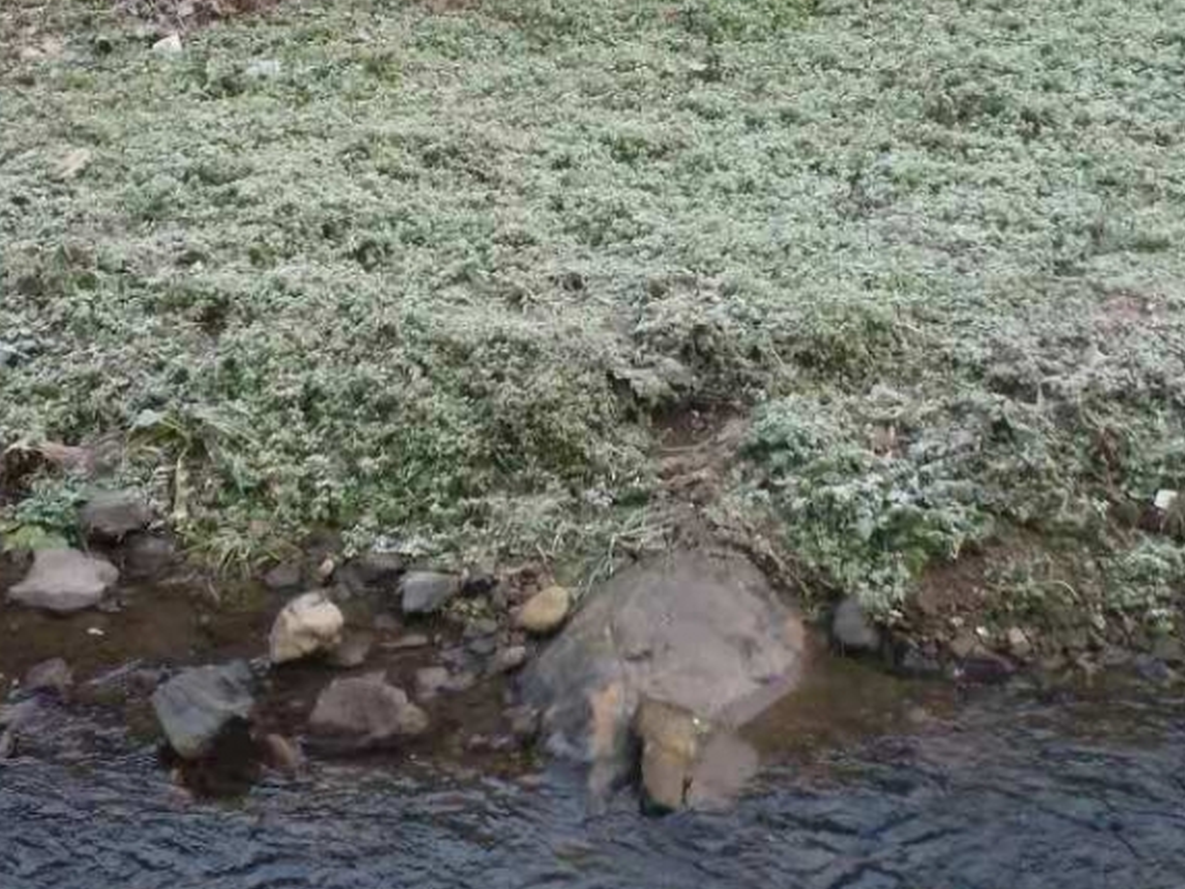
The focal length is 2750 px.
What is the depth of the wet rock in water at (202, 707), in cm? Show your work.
Edges: (150, 706), (256, 706)
Actual span: about 21.7 cm
Apparent span = 256 - 150 = 106 px
Depth = focal length * actual span / apparent span = 2750 * 21.7 / 106 = 563.0 cm
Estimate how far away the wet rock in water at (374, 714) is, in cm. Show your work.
Edges: (305, 725), (429, 725)
Actual span: about 25.3 cm
Apparent span = 429 - 305 = 124 px
Depth = focal length * actual span / apparent span = 2750 * 25.3 / 124 = 561.1 cm
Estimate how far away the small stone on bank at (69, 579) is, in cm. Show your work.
Edges: (10, 586), (117, 586)
Actual span: about 23.6 cm
Apparent span = 117 - 10 = 107 px
Depth = focal length * actual span / apparent span = 2750 * 23.6 / 107 = 606.5 cm
